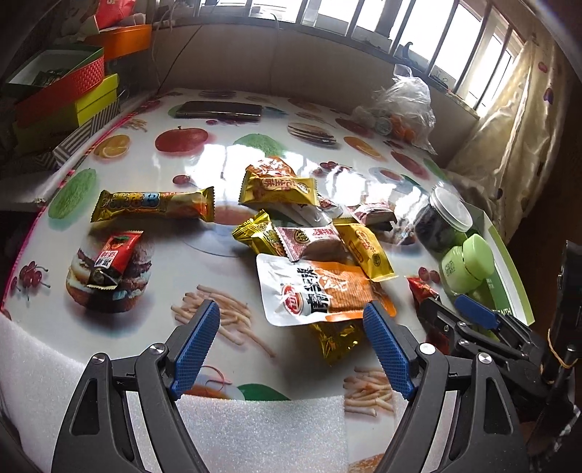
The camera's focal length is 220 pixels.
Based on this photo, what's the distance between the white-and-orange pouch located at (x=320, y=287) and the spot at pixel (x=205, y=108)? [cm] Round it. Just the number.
39
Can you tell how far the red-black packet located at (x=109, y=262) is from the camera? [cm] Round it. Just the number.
13
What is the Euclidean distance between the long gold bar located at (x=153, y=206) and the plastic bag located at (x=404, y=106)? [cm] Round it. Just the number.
56
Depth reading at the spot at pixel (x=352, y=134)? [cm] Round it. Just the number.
43
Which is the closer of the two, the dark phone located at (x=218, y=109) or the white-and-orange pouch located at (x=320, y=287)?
white-and-orange pouch
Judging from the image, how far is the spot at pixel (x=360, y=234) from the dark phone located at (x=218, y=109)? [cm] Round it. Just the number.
35
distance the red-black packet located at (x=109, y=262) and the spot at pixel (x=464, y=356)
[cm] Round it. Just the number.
25
